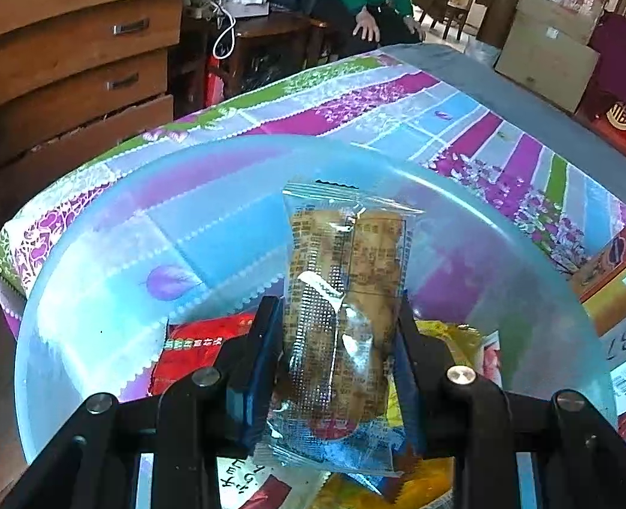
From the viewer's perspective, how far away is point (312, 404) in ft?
0.338

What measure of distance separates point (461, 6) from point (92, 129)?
427.6 centimetres

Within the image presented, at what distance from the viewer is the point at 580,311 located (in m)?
0.218

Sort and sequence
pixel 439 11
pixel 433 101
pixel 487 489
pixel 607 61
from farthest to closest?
pixel 439 11, pixel 607 61, pixel 433 101, pixel 487 489

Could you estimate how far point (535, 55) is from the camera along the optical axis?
1.237m

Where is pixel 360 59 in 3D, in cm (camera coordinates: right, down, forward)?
(10.6, -45.3, 77.0)

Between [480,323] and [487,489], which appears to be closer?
[487,489]

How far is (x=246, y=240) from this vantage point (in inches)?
14.12

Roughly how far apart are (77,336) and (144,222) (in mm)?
134

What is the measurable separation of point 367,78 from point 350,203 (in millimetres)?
695

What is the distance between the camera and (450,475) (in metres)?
0.183

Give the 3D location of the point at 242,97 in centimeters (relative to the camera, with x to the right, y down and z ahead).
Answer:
(-11.8, -25.1, 55.2)

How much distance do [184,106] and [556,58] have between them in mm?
1629

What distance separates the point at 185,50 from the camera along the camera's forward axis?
1151mm

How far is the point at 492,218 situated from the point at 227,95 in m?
1.278

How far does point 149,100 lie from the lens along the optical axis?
1025mm

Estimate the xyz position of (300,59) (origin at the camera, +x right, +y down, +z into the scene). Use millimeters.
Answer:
(-65, -824, 1414)

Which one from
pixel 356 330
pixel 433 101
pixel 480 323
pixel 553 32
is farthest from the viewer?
pixel 553 32

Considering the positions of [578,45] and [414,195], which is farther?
[578,45]

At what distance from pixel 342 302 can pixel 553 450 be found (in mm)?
67

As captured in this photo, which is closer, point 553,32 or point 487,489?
point 487,489

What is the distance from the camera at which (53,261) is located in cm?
15.7

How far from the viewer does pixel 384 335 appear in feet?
0.334
